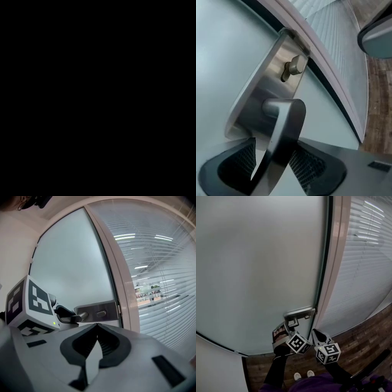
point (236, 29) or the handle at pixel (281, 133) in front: The handle at pixel (281, 133).
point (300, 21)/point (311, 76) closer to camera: Point (300, 21).
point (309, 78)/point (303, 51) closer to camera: Point (303, 51).
